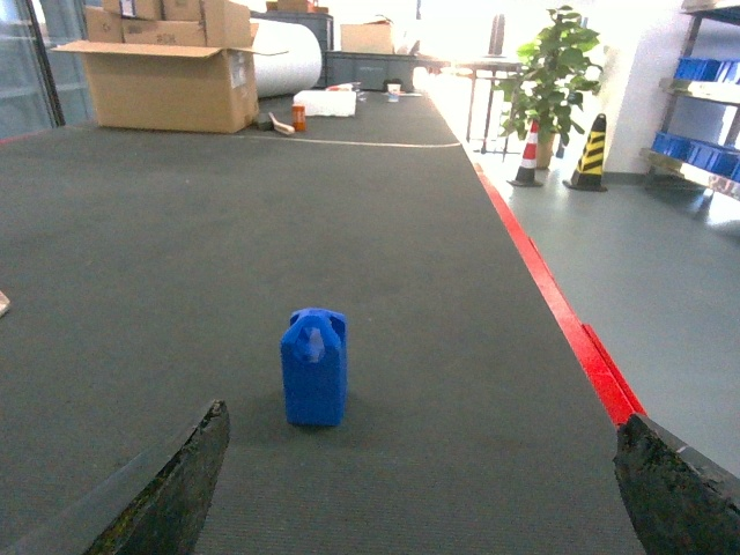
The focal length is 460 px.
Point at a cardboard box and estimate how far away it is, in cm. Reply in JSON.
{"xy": [104, 23], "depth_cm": 135.0}
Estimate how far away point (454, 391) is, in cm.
42.1
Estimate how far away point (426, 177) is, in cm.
108.8
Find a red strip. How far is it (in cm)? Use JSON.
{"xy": [620, 401], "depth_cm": 42.3}
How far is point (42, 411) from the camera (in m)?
0.38
